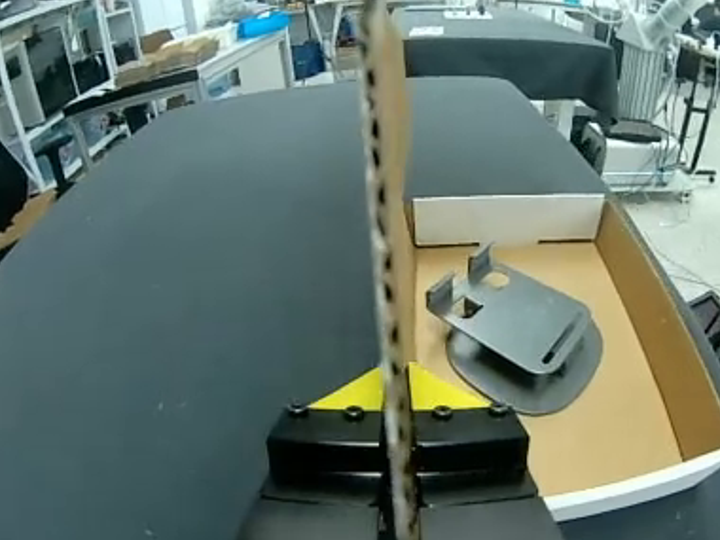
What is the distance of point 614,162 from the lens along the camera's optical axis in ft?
4.51

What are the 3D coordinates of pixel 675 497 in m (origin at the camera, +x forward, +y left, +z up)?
(0.123, -0.146, -0.117)

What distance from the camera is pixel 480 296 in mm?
231

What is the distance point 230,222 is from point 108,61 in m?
3.38

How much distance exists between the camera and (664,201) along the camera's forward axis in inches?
58.15

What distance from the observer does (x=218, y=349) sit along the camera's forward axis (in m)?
0.24

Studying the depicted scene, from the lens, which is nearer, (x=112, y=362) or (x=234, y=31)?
(x=112, y=362)

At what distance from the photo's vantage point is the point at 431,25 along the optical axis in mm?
1157

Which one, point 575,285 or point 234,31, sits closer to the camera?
point 575,285

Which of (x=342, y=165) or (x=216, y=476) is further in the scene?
(x=342, y=165)

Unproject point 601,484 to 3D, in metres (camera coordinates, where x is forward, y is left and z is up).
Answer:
(0.143, -0.109, -0.105)

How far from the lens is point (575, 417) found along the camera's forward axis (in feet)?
0.57

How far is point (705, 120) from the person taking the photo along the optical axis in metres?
1.31

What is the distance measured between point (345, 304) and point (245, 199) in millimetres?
182

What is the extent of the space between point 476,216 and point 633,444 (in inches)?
7.29

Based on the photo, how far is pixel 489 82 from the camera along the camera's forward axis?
0.60m

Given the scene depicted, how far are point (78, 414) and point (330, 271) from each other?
212 millimetres

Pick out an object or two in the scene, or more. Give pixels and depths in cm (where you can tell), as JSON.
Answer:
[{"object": "box", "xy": [510, 218], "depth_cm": 27.1}, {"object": "lid", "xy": [383, 103]}]
